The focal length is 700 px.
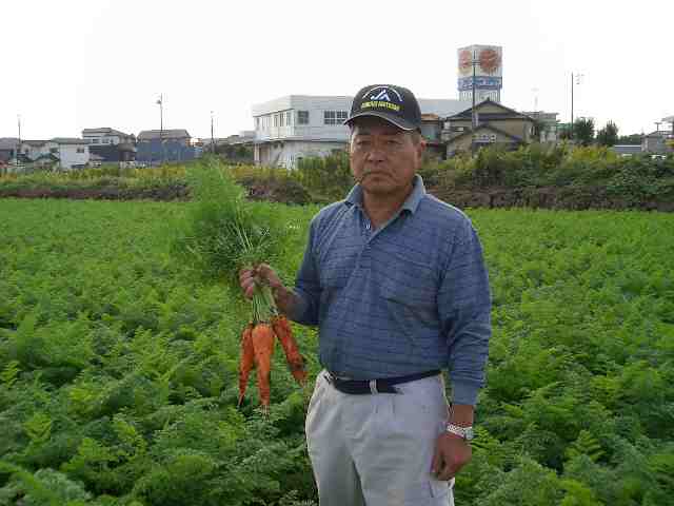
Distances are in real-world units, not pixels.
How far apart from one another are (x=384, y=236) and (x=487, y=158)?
3297 centimetres

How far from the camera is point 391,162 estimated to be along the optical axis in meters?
3.20

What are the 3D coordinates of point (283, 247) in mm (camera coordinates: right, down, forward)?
(-315, -34, 4125)

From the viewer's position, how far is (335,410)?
3.29m

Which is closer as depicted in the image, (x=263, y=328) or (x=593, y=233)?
(x=263, y=328)

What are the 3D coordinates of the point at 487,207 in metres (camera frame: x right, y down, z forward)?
(7.23, -2.21, 33.56)

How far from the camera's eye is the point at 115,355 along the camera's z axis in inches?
261

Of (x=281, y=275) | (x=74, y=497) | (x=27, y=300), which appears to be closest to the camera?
(x=74, y=497)

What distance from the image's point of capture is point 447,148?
57406 mm

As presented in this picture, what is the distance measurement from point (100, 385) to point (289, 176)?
34099 mm

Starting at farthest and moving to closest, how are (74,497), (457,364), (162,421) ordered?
(162,421), (74,497), (457,364)

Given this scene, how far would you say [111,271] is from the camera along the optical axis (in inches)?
472

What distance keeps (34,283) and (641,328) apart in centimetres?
807

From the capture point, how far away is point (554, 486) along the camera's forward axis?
4.09 m

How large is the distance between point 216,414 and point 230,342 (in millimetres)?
1771

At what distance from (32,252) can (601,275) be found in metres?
10.6

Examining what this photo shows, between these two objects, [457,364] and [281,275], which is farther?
[281,275]

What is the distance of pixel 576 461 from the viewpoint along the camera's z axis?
4.34 meters

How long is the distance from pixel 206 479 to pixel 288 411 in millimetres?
880

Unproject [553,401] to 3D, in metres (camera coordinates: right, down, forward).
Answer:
(1.73, 1.19, 5.58)

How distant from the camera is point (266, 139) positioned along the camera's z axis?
77.9 m

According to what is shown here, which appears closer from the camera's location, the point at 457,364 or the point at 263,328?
the point at 457,364

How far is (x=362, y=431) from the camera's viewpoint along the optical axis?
10.3 feet
